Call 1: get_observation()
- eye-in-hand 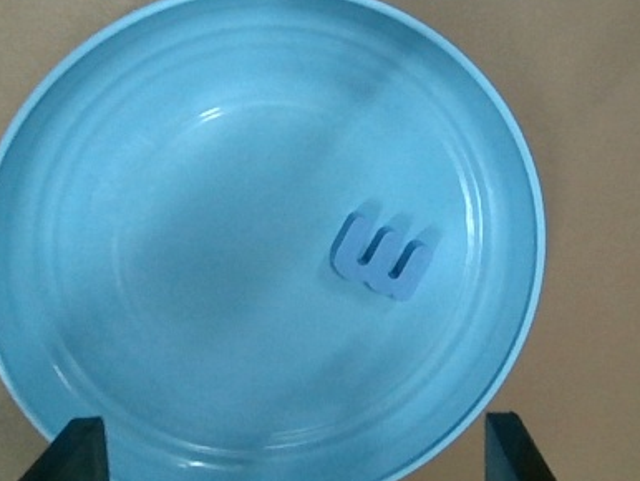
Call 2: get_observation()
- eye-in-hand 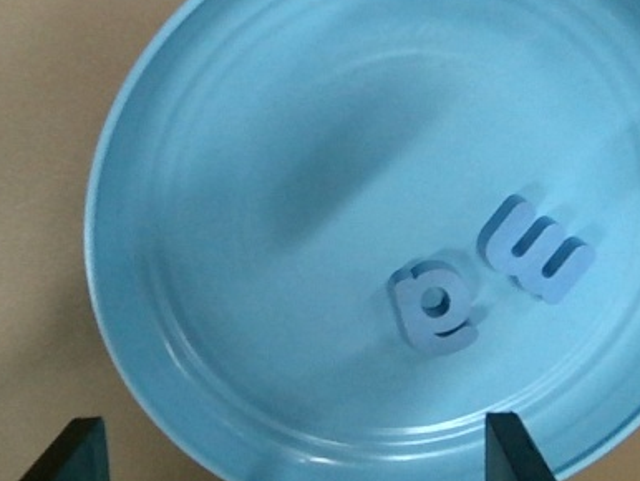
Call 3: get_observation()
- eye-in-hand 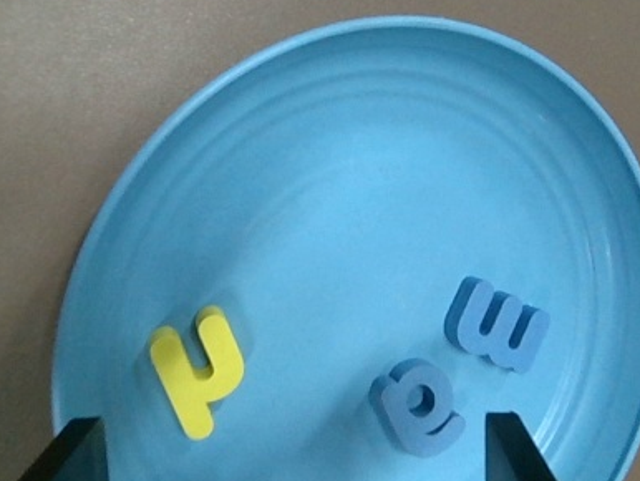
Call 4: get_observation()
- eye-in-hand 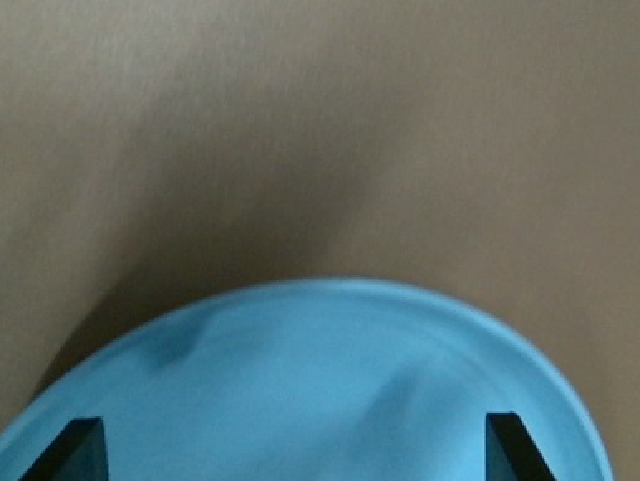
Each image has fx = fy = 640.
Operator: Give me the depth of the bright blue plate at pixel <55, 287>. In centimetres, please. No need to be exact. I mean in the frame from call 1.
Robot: From the look of it, the bright blue plate at pixel <55, 287> is 23 cm from the camera.
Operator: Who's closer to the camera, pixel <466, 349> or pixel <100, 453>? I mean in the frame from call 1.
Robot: Looking at pixel <466, 349> and pixel <100, 453>, the camera sits closer to pixel <100, 453>.
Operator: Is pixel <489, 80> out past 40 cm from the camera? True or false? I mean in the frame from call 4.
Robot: False
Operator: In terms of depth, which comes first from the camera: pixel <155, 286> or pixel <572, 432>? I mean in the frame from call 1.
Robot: Checking pixel <155, 286> against pixel <572, 432>, the one with less depth is pixel <155, 286>.
